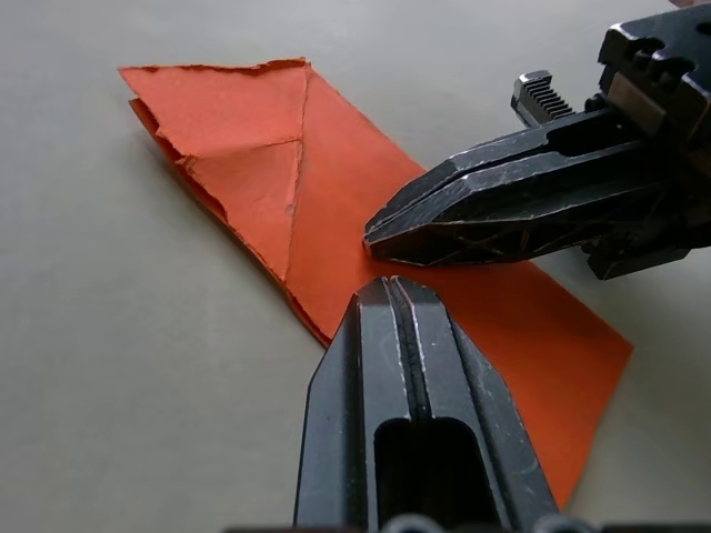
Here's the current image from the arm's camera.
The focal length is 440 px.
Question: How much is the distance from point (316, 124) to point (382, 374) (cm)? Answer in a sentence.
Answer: The real-world distance between point (316, 124) and point (382, 374) is approximately 10.2 cm.

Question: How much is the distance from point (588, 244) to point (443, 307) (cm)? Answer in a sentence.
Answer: The real-world distance between point (588, 244) and point (443, 307) is approximately 8.0 cm.

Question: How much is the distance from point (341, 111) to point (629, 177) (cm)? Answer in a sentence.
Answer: The real-world distance between point (341, 111) and point (629, 177) is approximately 9.2 cm.

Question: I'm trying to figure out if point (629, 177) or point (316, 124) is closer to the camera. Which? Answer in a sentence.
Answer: Of point (316, 124) and point (629, 177), the one nearer the lens is point (629, 177).

